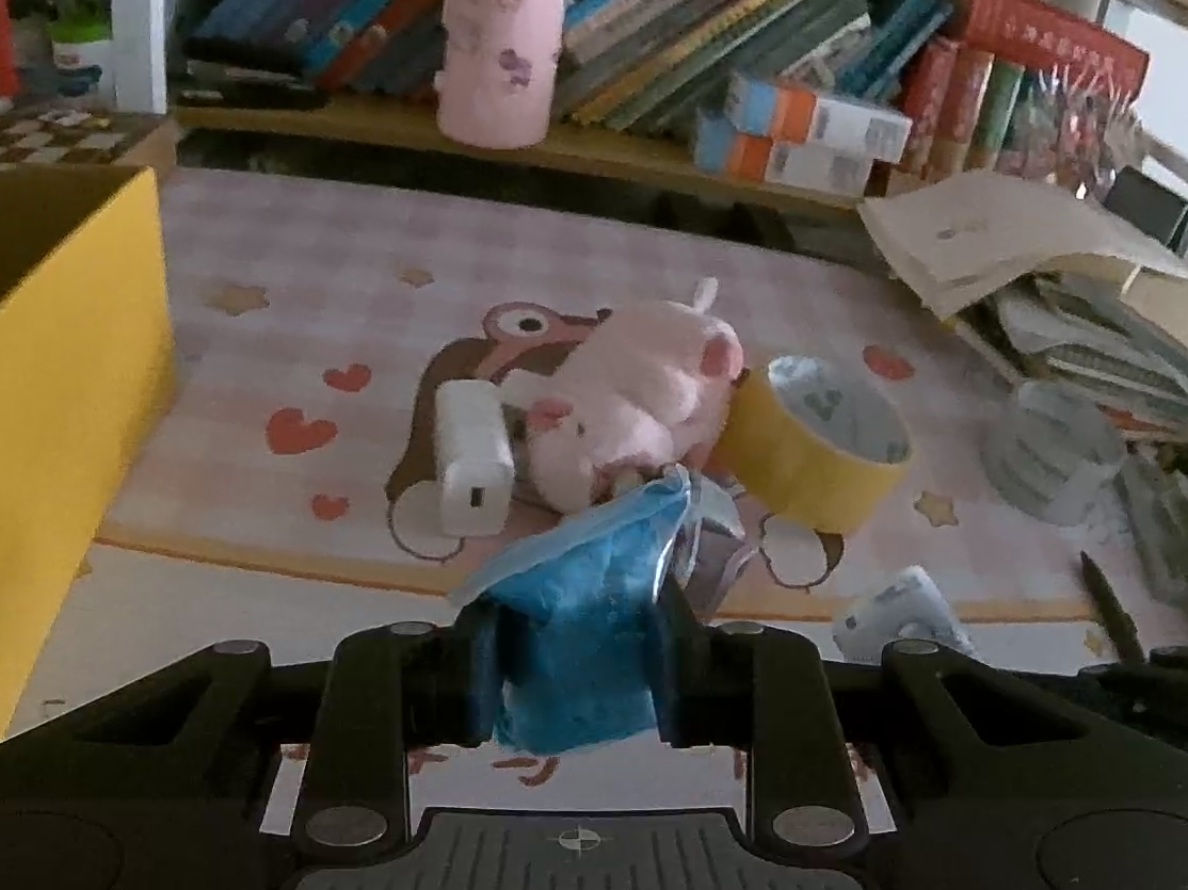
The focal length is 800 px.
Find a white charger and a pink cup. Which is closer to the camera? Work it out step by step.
White charger: at (474, 459), depth ≈ 30.0 cm
Pink cup: at (500, 38), depth ≈ 51.8 cm
Comparison: 30.0 < 51.8
Answer: white charger
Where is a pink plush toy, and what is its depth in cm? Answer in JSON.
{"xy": [630, 389], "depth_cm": 32.3}
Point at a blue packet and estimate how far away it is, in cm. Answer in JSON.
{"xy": [587, 627], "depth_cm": 12.9}
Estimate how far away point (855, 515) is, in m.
0.346
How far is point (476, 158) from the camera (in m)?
0.609
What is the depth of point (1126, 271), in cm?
43.8
